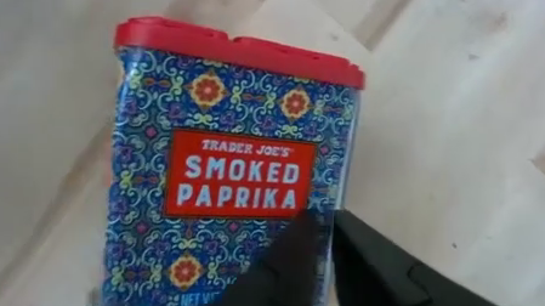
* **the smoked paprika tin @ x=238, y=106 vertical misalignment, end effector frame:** Up 35 mm.
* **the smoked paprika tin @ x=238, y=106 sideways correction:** Left 22 mm.
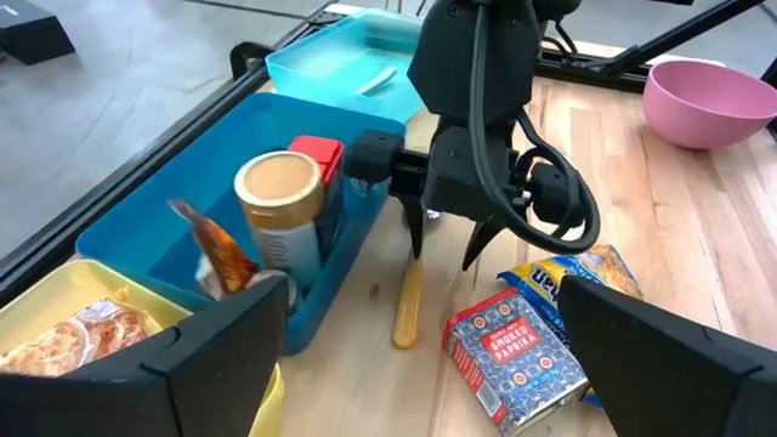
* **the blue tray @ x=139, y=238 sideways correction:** Left 233 mm.
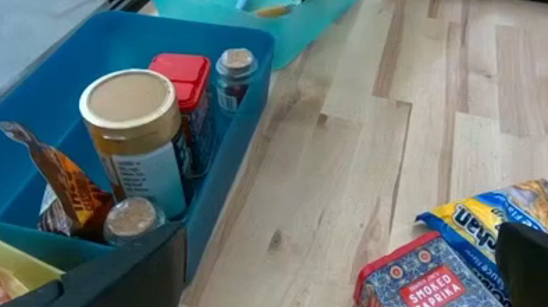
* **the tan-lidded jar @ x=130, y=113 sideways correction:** Left 121 mm.
